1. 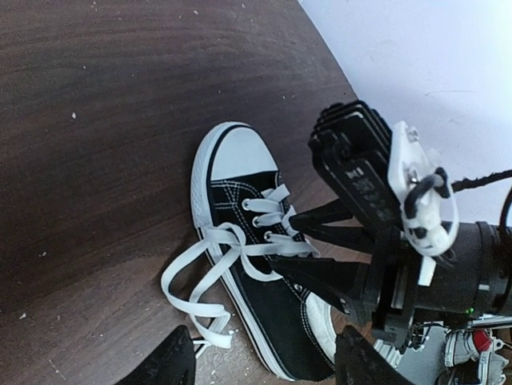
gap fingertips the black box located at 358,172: 7.1 cm
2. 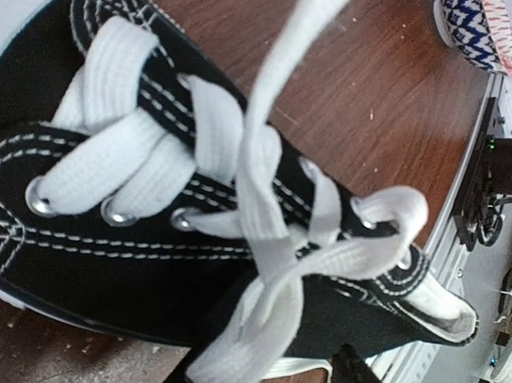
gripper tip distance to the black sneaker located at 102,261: 6.1 cm
